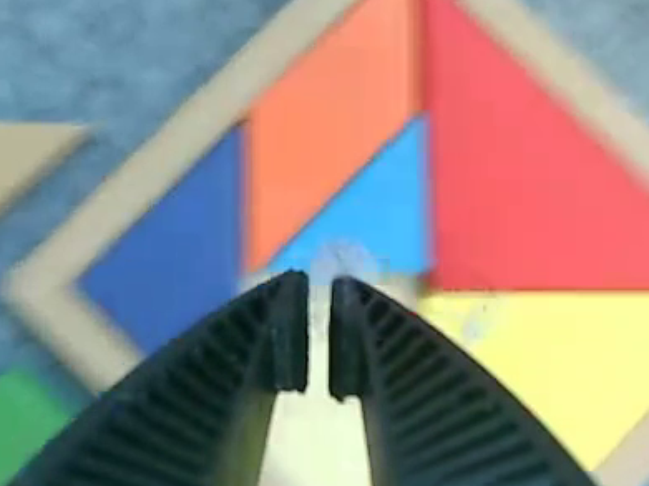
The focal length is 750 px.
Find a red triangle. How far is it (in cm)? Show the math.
Position in the image: (538, 209)
Edges: (437, 287), (587, 131)
Size in the image = √((587 − 437)² + (287 − 131)²) = 216 px
Physical size ≈ 4.5 cm
Distance from the camera = focal length × physical size / size in the image = 750 × 4.5 / 216 = 15.6 cm
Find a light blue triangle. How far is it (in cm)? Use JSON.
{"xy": [379, 211], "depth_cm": 15.4}
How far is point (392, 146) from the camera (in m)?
0.156
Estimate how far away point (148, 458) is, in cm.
8.4
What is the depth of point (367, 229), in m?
0.154
